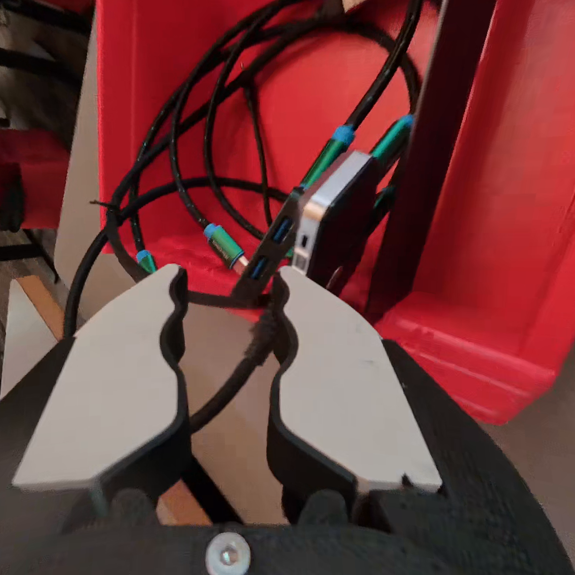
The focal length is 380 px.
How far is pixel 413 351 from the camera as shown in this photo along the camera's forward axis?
199 millimetres

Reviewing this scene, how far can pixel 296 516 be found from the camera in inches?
13.79

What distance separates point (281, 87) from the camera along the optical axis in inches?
11.50

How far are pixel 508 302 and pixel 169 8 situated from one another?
11.99 inches

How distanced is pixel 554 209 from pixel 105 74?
29.0cm

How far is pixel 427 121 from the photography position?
0.185 meters

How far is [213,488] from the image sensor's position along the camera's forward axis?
0.431 m

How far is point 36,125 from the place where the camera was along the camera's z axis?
6.174 ft

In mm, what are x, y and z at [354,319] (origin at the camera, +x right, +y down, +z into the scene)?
(17, 9, 104)

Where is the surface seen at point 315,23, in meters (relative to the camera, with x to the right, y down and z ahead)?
(0.015, -0.165, 0.249)

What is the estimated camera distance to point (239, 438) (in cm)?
39.1

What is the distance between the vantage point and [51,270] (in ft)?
6.702

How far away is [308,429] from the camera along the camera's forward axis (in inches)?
2.83

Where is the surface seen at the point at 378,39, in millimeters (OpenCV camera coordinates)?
(52, -148, 244)
